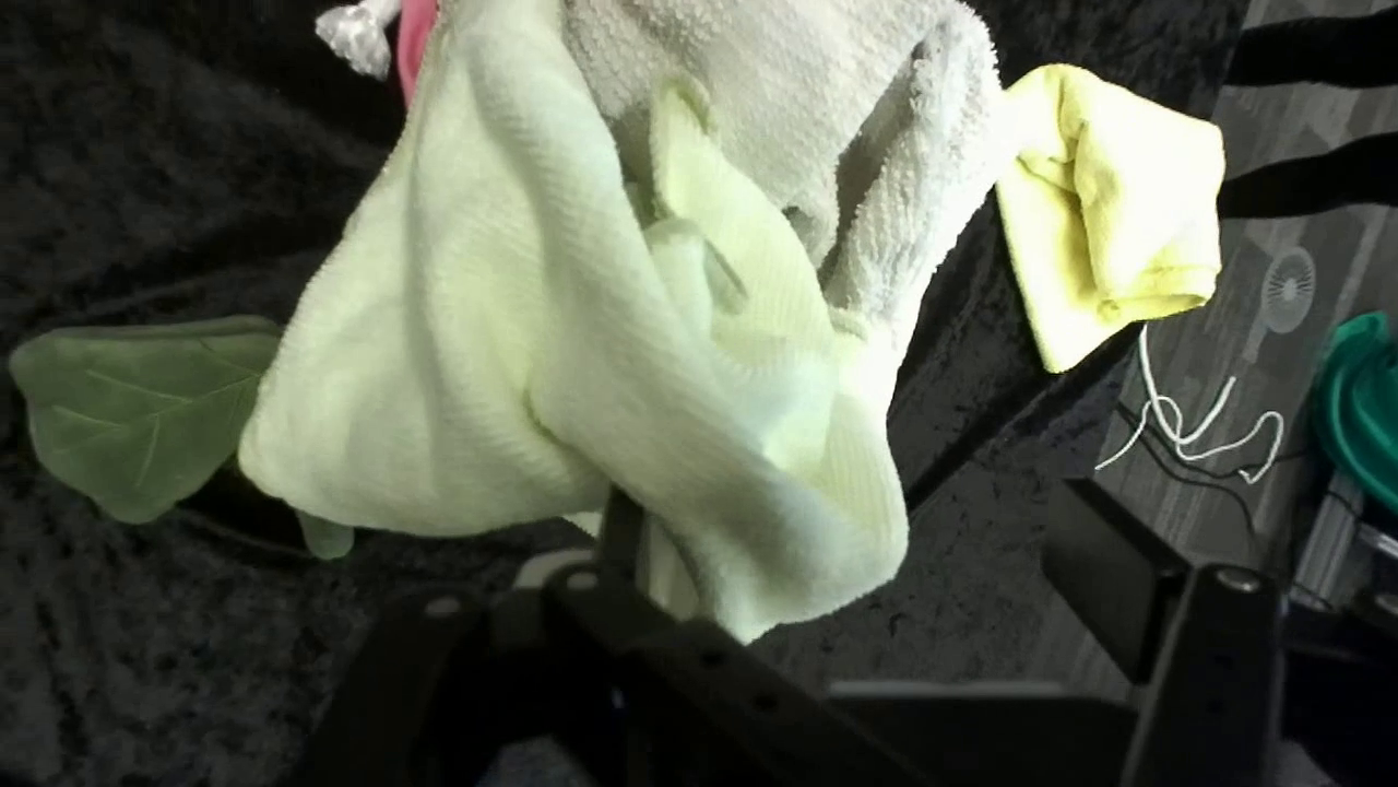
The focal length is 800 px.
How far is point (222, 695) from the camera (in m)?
0.314
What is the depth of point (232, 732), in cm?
31.7
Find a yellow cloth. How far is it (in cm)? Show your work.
Pixel: (1141, 208)
Edges: (1104, 341), (1113, 84)
Apparent size = √((1113 - 1104)² + (341 - 84)²) = 257 px
True size ≈ 15.0 cm
Distance from the camera = focal length × true size / apparent size = 800 × 15.0 / 257 = 46.7 cm
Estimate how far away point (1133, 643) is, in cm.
13.3
